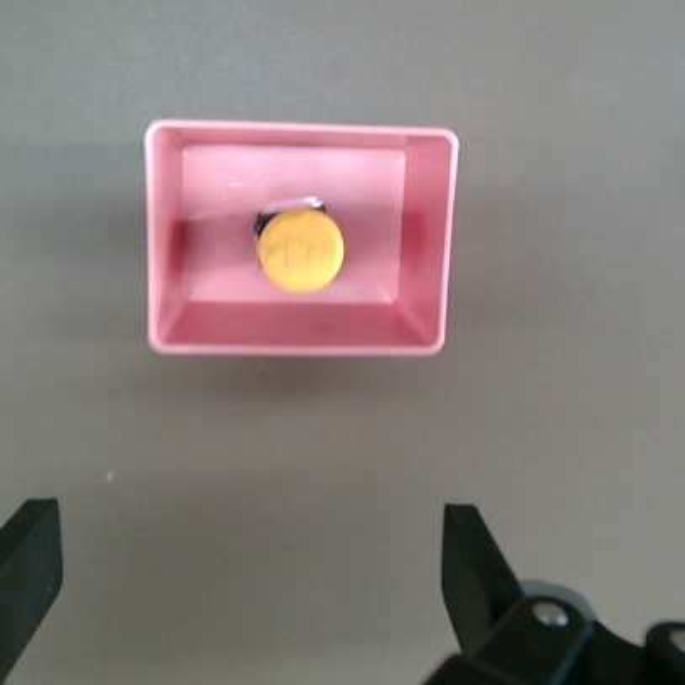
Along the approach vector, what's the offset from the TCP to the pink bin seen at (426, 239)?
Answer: 18.4 centimeters
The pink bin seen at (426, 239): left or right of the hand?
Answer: Right
